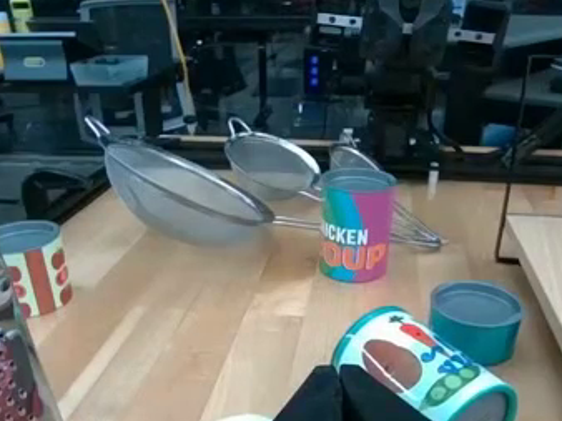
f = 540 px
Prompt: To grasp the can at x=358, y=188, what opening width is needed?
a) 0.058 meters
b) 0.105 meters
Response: a

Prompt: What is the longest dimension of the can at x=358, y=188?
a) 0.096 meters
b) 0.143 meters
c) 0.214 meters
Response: a

